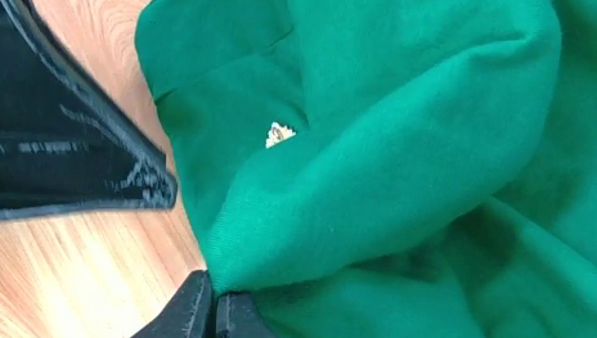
1. Distance between the surface at x=250, y=14 and the surface at x=13, y=289 please
18.6 cm
2. Distance between the surface at x=474, y=148 and the surface at x=542, y=276 please
6.5 cm
3. Distance between the surface at x=3, y=177 and the surface at x=300, y=103 please
12.3 cm
4. In terms of depth, which comes first from the camera: the surface at x=300, y=103 or the surface at x=474, y=148?
the surface at x=474, y=148
5. Estimate depth: the surface at x=542, y=276.
19.3 cm
6. How far does the surface at x=331, y=50 lie from the point of view of this shot?
21.8 cm
